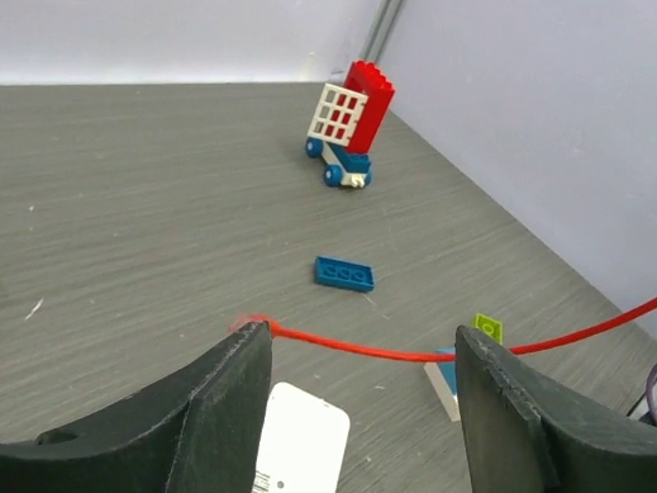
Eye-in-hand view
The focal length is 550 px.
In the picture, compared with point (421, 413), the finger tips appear higher.
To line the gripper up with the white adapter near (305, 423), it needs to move 0.047 metres left.
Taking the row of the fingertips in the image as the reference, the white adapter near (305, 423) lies below it.
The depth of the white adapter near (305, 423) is 0.417 metres.
